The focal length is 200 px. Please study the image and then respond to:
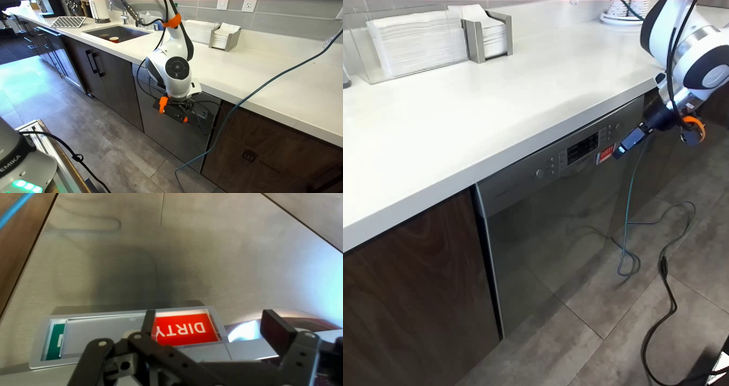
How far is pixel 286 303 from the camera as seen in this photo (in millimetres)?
271

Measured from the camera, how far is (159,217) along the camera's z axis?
0.39 m

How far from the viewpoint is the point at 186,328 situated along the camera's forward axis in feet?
0.67

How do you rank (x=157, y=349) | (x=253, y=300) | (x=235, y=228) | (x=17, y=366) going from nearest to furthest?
1. (x=157, y=349)
2. (x=17, y=366)
3. (x=253, y=300)
4. (x=235, y=228)

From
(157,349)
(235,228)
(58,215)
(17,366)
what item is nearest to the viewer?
(157,349)

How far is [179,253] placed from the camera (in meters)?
0.31

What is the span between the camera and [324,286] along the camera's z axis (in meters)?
0.32

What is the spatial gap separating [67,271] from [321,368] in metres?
0.26

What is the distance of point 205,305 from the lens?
0.24 meters

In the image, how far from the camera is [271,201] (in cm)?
61.9

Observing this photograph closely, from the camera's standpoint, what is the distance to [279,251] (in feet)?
1.25

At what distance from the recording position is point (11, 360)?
0.512 feet

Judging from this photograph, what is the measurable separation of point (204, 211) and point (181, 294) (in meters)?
0.29

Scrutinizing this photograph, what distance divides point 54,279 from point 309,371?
0.24m

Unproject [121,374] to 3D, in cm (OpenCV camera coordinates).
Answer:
(-2.9, 4.9, 11.5)

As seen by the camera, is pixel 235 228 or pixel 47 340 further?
pixel 235 228

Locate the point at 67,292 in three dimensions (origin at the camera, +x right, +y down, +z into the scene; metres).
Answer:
(-0.115, 0.002, 0.215)

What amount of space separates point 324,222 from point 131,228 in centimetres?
57.1

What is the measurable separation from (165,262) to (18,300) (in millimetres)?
177

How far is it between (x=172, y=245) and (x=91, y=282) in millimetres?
148

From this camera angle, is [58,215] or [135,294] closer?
[135,294]

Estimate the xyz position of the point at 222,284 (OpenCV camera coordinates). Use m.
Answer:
(0.069, -0.008, 0.273)

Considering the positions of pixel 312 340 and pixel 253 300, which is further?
pixel 253 300
